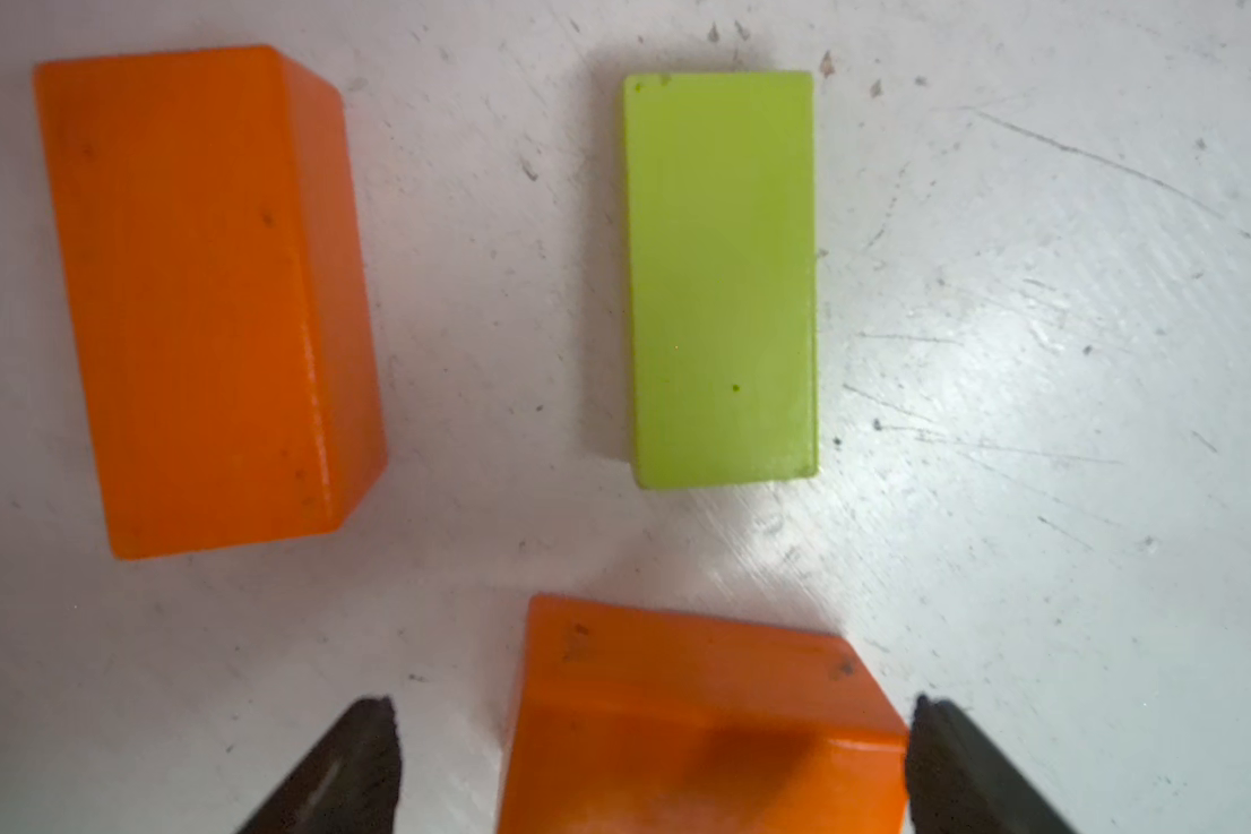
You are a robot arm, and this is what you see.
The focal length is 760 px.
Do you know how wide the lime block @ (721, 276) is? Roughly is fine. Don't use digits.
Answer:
three centimetres
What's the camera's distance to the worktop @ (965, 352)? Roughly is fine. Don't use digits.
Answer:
fourteen centimetres
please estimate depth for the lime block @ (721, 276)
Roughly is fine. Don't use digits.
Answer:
twelve centimetres
